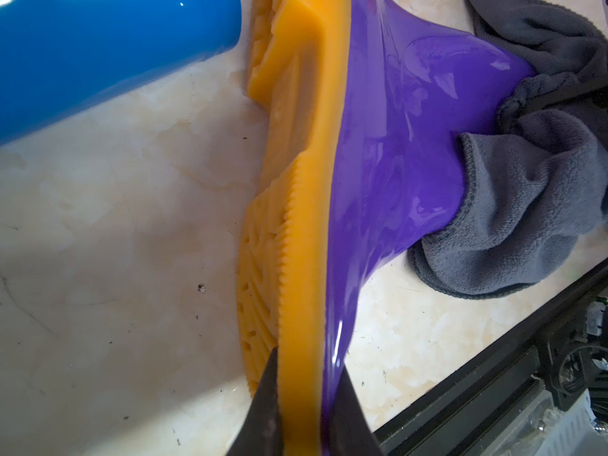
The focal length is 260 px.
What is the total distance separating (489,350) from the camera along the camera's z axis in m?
0.224

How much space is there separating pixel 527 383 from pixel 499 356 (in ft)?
0.155

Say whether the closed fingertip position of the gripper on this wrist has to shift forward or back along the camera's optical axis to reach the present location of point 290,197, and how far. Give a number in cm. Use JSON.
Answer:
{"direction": "back", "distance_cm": 3.1}

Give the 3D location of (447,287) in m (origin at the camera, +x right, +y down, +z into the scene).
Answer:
(0.095, 0.037, 0.173)

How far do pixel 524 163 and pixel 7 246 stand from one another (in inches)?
10.21

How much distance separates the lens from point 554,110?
16.3cm

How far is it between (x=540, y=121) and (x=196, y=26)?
0.683ft

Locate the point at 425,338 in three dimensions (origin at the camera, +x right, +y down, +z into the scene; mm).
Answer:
(90, 77, 194)

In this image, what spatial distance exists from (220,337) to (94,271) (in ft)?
0.213

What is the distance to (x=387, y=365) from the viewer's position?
7.03 inches

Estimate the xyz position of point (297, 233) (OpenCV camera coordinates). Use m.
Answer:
(-0.002, 0.001, 0.063)

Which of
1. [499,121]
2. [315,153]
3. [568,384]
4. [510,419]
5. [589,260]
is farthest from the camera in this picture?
[589,260]

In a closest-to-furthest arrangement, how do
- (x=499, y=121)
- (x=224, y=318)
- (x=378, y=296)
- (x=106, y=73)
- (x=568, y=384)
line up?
(x=106, y=73) < (x=224, y=318) < (x=378, y=296) < (x=499, y=121) < (x=568, y=384)

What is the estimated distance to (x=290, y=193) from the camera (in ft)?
0.215

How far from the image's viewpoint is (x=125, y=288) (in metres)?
0.118

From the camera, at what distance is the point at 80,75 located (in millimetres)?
94

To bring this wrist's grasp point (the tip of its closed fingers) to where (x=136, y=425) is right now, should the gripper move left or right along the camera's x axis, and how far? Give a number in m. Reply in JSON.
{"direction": "left", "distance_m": 0.075}

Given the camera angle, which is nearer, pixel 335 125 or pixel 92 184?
pixel 335 125

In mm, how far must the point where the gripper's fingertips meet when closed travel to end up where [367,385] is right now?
99

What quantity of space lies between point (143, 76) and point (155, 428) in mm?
151

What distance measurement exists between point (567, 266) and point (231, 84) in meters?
0.380

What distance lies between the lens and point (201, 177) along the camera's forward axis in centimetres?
13.3

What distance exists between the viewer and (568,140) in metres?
0.150

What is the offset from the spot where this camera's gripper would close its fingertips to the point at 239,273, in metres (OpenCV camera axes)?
(-0.032, -0.025, 0.038)

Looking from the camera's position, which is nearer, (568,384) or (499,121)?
(499,121)

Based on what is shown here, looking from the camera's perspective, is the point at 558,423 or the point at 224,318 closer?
the point at 224,318

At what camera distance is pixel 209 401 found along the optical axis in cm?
13.1
